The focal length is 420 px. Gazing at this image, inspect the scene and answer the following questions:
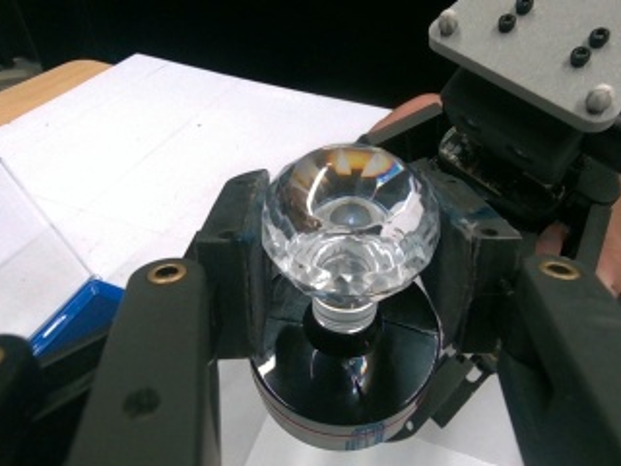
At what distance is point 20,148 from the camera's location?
1.252ft

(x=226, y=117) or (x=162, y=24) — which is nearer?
(x=226, y=117)

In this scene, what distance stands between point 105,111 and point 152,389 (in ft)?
1.504

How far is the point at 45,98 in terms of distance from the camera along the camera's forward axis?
481mm

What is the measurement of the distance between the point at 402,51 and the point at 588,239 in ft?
2.254

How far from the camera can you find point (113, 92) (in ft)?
1.553

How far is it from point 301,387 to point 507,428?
0.576 ft

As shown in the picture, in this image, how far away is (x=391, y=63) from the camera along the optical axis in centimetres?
75.9

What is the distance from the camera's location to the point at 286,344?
0.343 ft

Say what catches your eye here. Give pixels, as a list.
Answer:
- faceted crystal knob (350, 220)

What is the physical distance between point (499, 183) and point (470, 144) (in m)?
0.020

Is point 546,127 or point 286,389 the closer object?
point 286,389

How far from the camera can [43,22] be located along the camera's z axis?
45.23 inches

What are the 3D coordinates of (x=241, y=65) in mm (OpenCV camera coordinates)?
(-149, -364, 917)

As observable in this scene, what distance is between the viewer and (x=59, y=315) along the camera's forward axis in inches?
9.32

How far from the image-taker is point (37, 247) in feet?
0.968

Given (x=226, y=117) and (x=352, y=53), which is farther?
(x=352, y=53)

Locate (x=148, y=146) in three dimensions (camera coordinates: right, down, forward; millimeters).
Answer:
(-152, -81, 399)
